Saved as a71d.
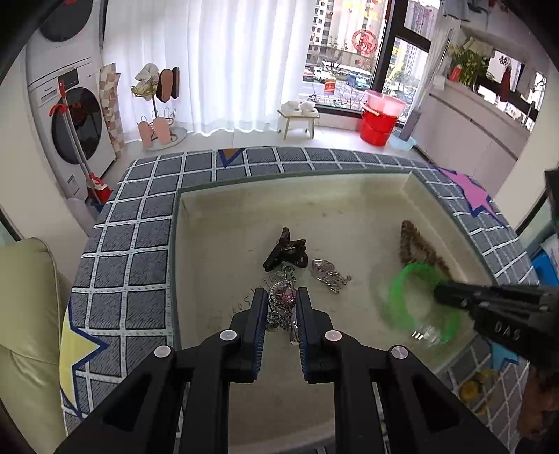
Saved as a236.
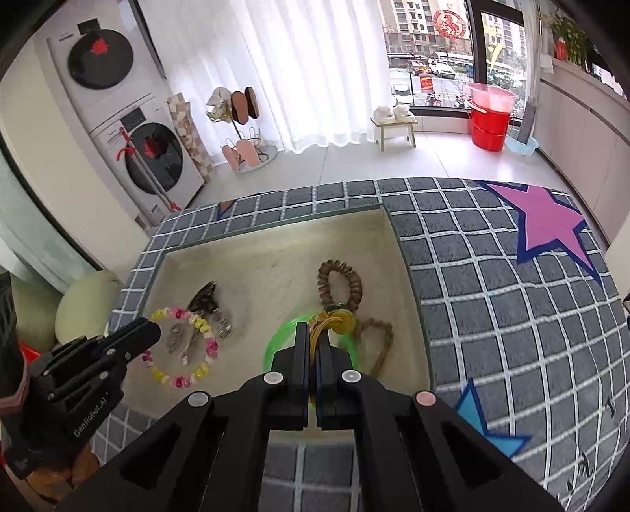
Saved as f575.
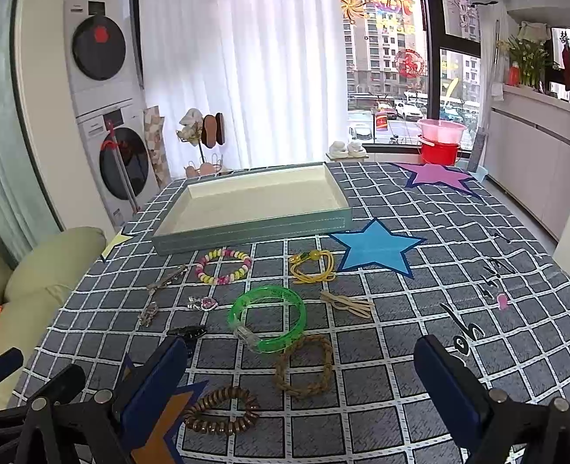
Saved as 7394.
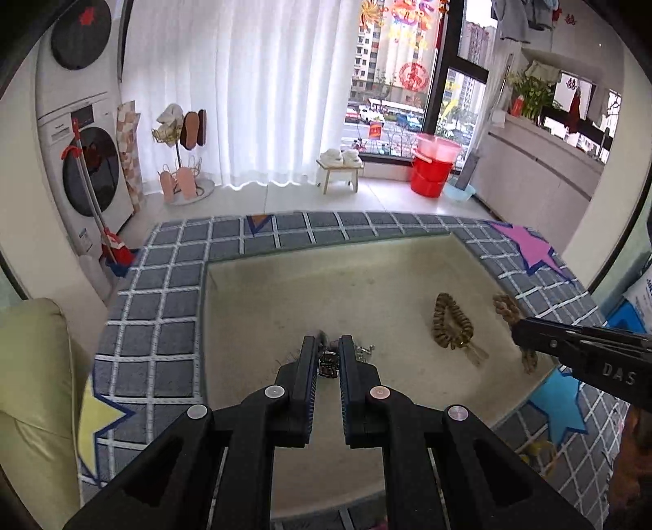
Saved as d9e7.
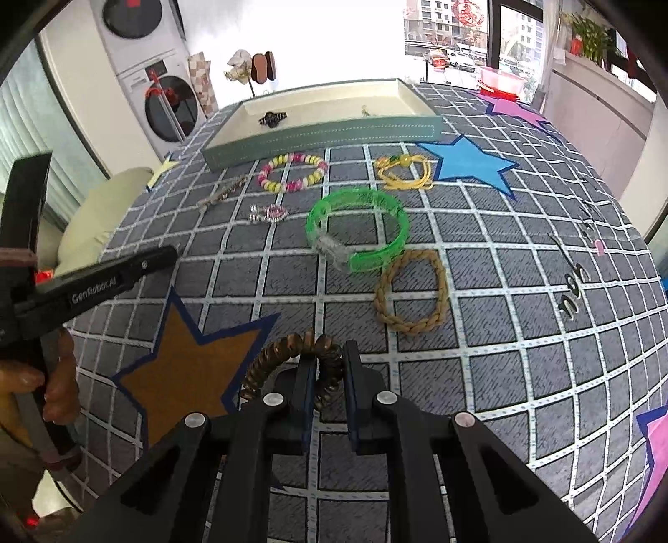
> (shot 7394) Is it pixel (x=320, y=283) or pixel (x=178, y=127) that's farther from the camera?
Pixel (x=178, y=127)
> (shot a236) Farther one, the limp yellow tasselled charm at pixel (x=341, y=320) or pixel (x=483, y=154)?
Pixel (x=483, y=154)
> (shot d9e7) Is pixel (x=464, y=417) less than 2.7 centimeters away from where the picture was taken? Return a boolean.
False
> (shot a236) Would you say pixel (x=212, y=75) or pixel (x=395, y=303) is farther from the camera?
Pixel (x=212, y=75)
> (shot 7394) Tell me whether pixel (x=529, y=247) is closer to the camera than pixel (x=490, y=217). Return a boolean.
True
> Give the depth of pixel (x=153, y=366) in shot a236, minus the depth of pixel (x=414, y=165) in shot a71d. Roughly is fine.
-18 centimeters
